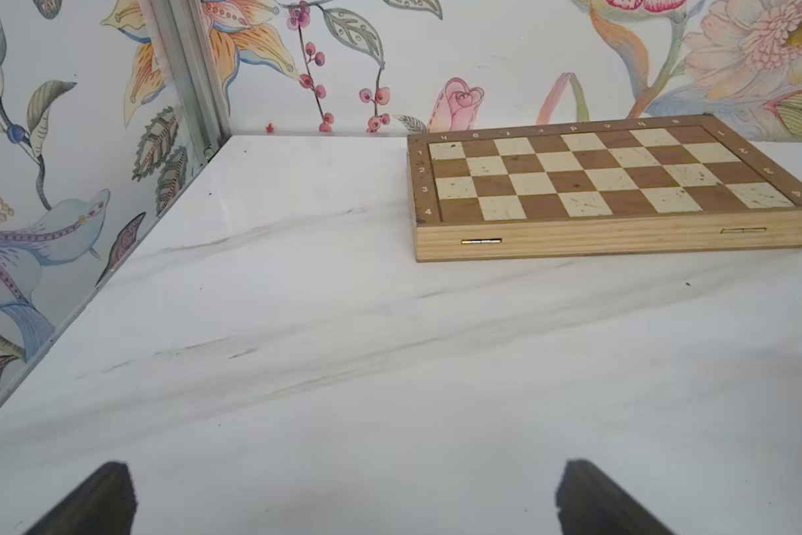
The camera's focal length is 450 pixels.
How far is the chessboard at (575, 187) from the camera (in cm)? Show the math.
Actual size: about 24.0 cm
Edges: (412, 193), (796, 179)
Apparent size = sqrt((796 - 412)^2 + (193 - 179)^2) = 384 px
Distance from the camera = focal length * actual size / apparent size = 450 * 24.0 / 384 = 28.1 cm
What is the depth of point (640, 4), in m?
0.384
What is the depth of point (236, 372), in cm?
24.6
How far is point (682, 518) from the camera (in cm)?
17.1
